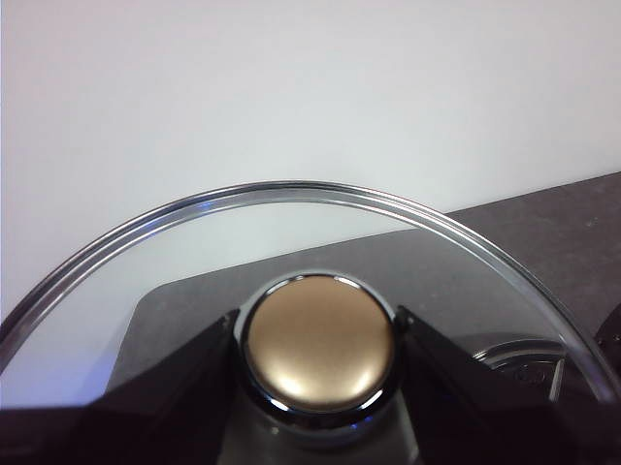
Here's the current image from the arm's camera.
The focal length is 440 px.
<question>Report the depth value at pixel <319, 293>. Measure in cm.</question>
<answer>10.5 cm from the camera.</answer>
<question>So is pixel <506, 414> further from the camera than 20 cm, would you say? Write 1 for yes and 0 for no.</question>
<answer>0</answer>
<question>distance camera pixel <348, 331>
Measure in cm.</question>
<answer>The depth is 9.9 cm.</answer>
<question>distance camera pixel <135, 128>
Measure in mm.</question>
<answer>It's about 714 mm away.</answer>
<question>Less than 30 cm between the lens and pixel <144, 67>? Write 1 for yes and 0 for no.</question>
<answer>0</answer>
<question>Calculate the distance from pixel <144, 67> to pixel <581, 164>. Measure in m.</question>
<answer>approx 0.799 m</answer>
